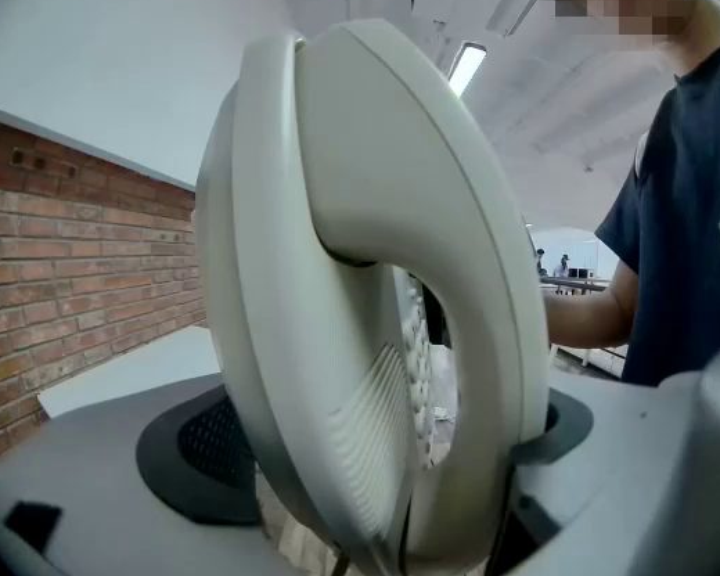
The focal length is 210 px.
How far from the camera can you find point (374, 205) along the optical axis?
58 millimetres

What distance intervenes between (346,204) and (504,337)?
0.064 meters

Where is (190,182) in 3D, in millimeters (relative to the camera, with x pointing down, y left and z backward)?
(-427, 732, -695)

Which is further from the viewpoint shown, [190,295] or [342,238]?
[190,295]

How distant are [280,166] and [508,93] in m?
3.568

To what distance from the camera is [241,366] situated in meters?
0.060

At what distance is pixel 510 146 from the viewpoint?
2.557m

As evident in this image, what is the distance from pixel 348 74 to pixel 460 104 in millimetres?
39

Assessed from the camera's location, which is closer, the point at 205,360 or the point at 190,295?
the point at 205,360

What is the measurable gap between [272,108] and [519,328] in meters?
0.103

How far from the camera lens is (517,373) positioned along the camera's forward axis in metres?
0.057

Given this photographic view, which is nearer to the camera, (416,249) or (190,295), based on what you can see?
(416,249)

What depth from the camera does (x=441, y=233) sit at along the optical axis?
2.18 inches

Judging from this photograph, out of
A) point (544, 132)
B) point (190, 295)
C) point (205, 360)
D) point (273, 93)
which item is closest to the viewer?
point (273, 93)

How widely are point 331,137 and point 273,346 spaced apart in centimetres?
6.4

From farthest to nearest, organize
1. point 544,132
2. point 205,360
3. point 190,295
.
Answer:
point 544,132, point 190,295, point 205,360

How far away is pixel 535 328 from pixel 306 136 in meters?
0.096

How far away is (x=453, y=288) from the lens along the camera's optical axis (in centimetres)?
6.3

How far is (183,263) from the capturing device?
0.881 metres

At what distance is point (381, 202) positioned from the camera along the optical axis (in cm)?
5.7

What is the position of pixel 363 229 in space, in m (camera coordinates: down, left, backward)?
(-0.018, -0.001, -0.061)

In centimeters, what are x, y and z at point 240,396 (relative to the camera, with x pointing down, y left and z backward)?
(3.7, 4.0, -6.3)

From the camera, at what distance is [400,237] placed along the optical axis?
2.34 inches
